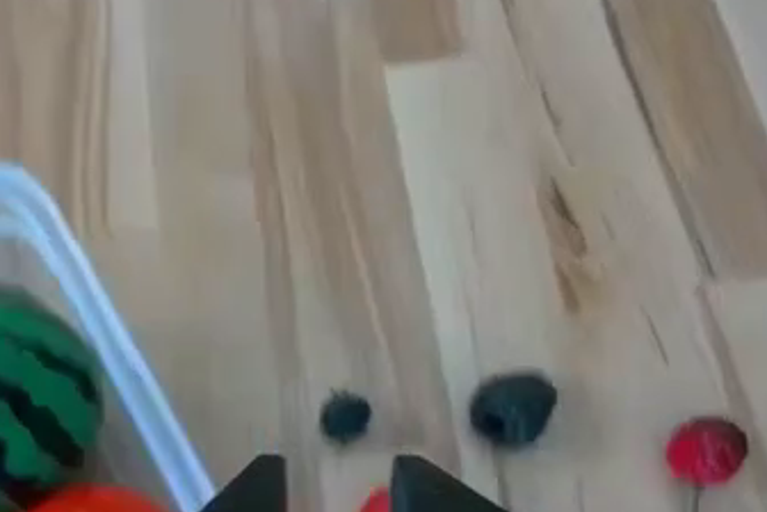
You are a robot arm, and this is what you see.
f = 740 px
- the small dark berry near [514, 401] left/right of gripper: right
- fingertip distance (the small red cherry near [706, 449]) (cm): 15
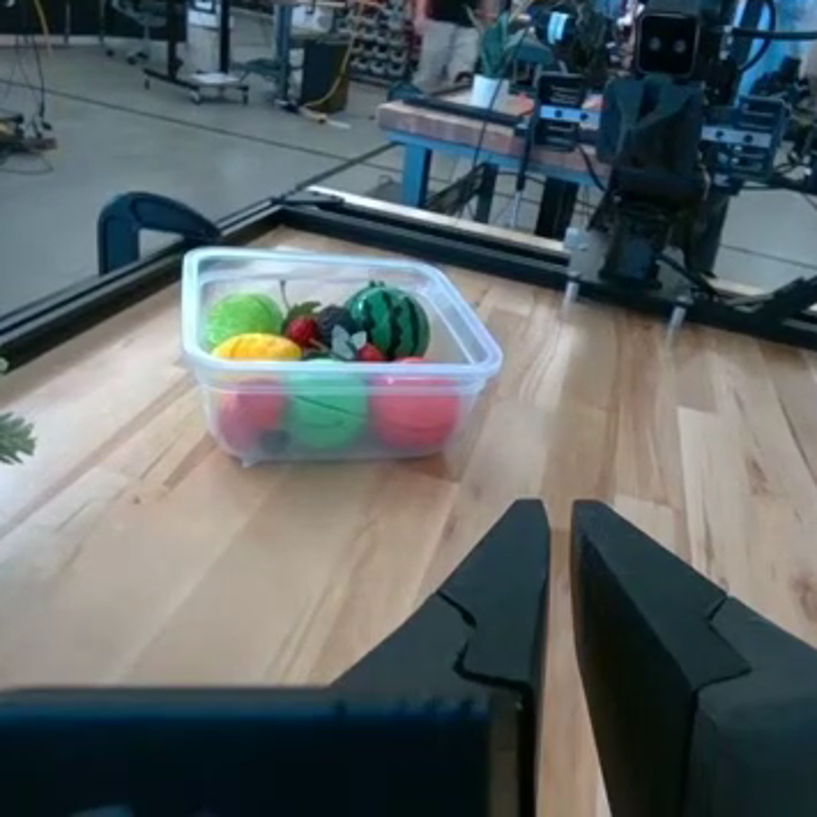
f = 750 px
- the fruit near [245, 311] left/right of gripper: left
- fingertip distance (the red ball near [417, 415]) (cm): 30
